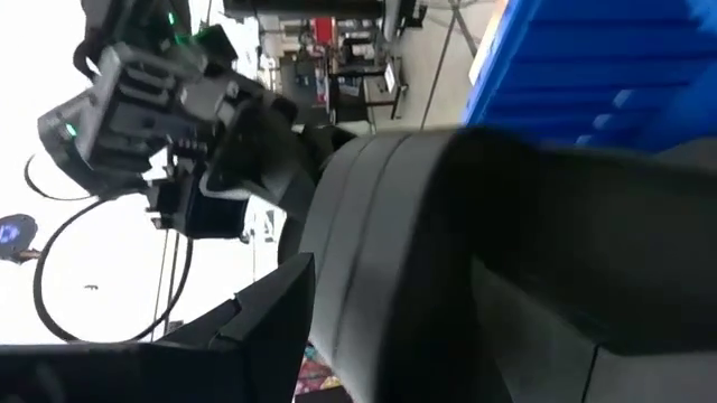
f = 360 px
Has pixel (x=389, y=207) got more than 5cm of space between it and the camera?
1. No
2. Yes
2.
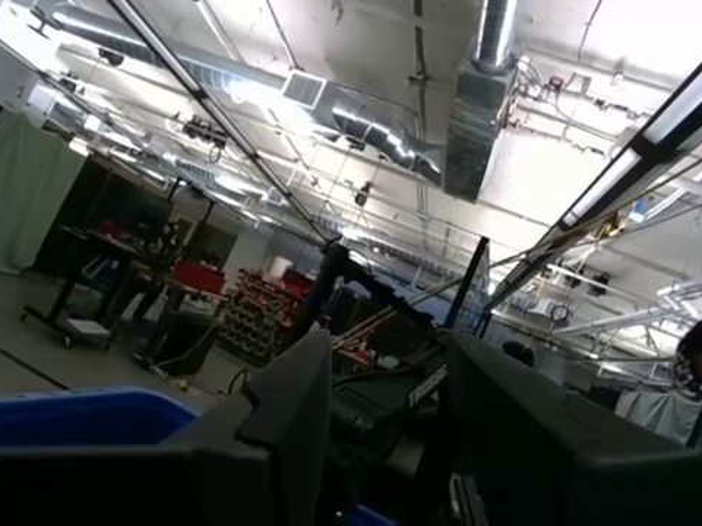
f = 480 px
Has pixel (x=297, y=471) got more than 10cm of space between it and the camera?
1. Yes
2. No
2.
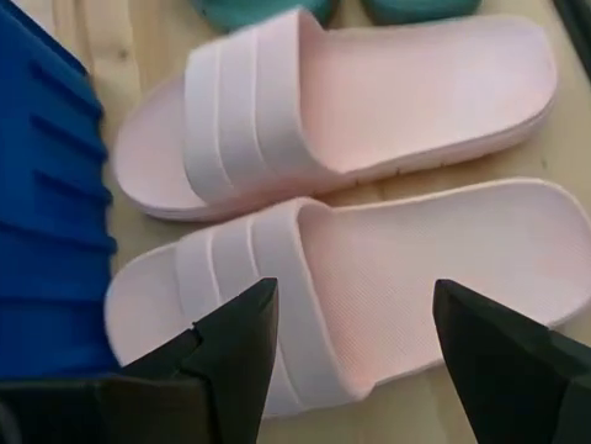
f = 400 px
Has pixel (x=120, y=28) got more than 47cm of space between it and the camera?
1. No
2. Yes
1.
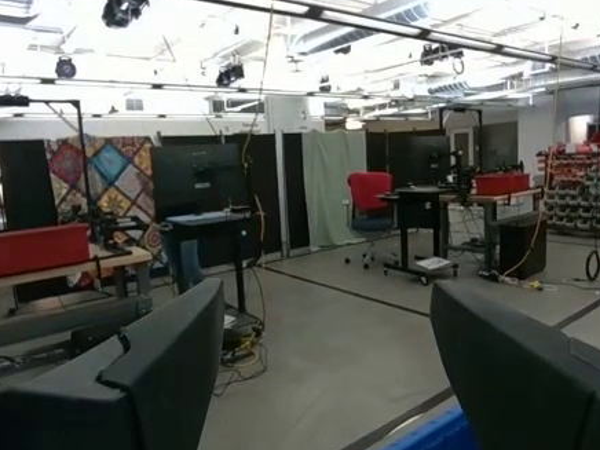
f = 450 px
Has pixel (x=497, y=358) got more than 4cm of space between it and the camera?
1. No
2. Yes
2.
